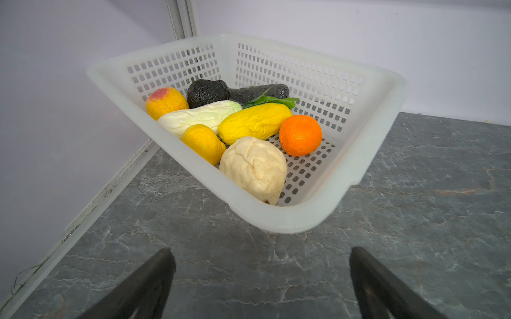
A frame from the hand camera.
Versus the white perforated basket seen at <350, 94>, is the yellow citrus fruit seen at <199, 136> further right or further left in the image?
Options: right | left
left
I need to know whether the orange ball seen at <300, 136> is too wide for fingers that open to 10 cm. Is it?
Options: No | Yes
No
Which direction, right or left, gets the yellow citrus fruit seen at <199, 136> over to the orange ball?
Options: right | left
right
